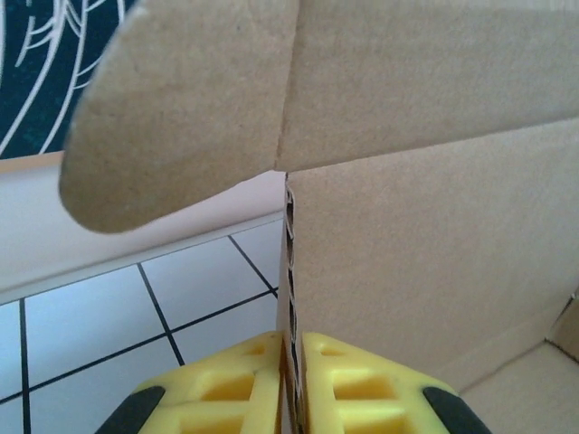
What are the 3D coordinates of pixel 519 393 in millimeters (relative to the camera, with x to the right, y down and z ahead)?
(174, 131, 265)

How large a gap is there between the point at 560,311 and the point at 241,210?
33.0 centimetres

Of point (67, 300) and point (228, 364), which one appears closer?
point (228, 364)

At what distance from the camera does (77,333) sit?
0.945 feet

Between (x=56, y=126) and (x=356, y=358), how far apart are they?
0.325 m

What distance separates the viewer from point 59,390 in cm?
24.9

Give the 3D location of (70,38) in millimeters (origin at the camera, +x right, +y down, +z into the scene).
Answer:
(-169, -141, 275)

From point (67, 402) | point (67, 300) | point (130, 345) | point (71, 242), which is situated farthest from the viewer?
point (71, 242)

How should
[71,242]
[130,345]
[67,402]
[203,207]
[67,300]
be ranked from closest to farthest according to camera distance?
[67,402] → [130,345] → [67,300] → [71,242] → [203,207]

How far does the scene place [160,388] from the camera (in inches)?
2.54

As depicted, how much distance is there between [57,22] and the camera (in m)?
0.267

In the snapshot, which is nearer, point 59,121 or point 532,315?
point 532,315

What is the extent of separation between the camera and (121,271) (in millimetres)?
349

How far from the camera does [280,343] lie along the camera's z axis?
0.271 feet

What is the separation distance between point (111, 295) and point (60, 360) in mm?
68

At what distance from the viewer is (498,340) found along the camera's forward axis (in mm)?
247

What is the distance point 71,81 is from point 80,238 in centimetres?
15.0

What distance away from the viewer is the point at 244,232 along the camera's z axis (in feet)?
1.350

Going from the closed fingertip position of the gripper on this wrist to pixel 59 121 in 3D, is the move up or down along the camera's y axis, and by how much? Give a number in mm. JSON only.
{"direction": "up", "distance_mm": 116}

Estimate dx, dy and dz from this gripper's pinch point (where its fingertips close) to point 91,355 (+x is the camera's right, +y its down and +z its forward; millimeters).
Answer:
(-152, 71, 178)

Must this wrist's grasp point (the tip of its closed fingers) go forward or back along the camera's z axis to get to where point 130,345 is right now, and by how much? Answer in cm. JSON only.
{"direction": "forward", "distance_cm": 18.8}

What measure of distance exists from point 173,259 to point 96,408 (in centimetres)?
15.6

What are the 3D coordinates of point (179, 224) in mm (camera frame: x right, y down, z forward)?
(-123, 6, 405)

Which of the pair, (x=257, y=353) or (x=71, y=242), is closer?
(x=257, y=353)

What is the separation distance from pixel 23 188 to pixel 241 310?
217mm

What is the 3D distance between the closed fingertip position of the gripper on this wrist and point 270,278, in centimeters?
26.2

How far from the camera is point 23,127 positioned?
0.287 meters
